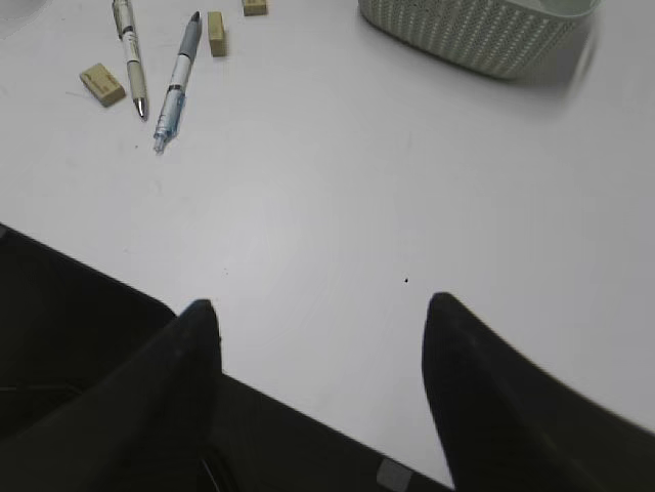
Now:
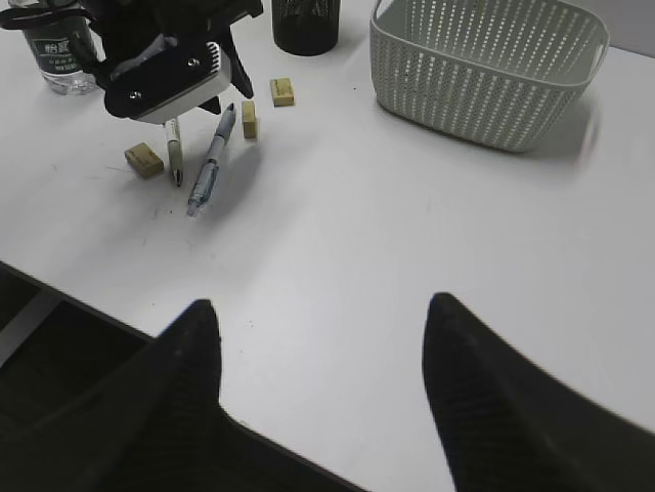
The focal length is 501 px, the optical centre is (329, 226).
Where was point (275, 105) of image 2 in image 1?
[246, 14]
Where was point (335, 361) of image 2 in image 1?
[307, 310]
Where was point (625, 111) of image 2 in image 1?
[626, 30]
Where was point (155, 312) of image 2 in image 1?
[126, 259]
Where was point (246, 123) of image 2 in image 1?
[213, 40]
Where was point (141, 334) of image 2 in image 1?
[114, 281]
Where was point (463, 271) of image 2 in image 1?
[438, 216]
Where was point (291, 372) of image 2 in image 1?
[264, 321]
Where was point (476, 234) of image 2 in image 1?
[454, 175]
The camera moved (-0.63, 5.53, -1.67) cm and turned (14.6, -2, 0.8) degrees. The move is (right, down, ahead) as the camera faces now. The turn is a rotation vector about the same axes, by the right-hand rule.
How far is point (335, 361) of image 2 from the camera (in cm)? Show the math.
Match in image 1: (307, 310)
Lens distortion: small
Corrected for the turn = (307, 310) rotated by (-14.6, 2, -0.8) degrees = (326, 450)
Shift in y = 450 - 361 = 89 px
Pixels from centre = 450 - 226 = 224 px
Depth = (focal length * move down - pixels from centre * move ahead) / shift = (501 * 5.53 - 224 * (-1.67)) / 89 = (2770.53 - (-374.08)) / 89 = 3144.61 / 89 = 35.3 cm
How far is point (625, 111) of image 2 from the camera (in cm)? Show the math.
Match in image 1: (626, 30)
Lens distortion: small
Corrected for the turn = (626, 30) rotated by (-14.6, 2, -0.8) degrees = (628, 160)
Shift in y = 160 - 111 = 49 px
Pixels from centre = 160 - 226 = -66 px
Depth = (focal length * move down - pixels from centre * move ahead) / shift = (501 * 5.53 - (-66) * (-1.67)) / 49 = (2770.53 - 110.22) / 49 = 2660.31 / 49 = 54.3 cm
